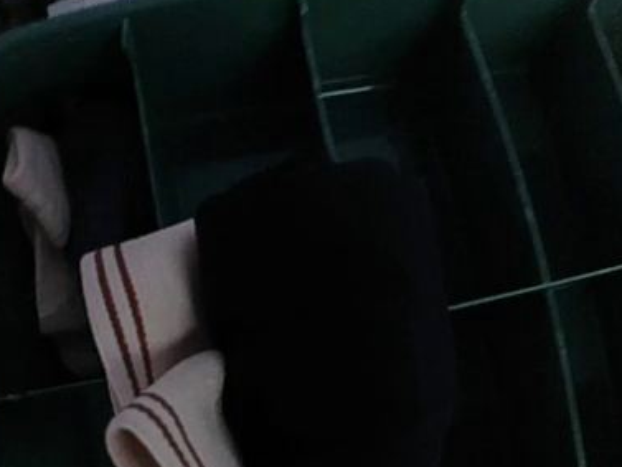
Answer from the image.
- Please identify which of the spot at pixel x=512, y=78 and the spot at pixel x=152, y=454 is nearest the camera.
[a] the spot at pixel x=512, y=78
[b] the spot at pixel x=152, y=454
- [b] the spot at pixel x=152, y=454
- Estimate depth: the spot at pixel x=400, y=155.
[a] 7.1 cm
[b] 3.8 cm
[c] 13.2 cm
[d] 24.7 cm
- [d] 24.7 cm
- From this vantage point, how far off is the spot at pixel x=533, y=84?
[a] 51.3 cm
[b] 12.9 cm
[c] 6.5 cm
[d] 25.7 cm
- [d] 25.7 cm
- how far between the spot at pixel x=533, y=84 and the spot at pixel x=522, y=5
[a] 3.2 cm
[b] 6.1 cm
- [b] 6.1 cm
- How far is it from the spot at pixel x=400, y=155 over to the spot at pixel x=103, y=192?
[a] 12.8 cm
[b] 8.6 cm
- [a] 12.8 cm
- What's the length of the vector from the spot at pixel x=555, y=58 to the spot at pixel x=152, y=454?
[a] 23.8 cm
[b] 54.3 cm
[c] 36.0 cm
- [a] 23.8 cm
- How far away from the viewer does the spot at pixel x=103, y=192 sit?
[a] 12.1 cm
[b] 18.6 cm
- [b] 18.6 cm
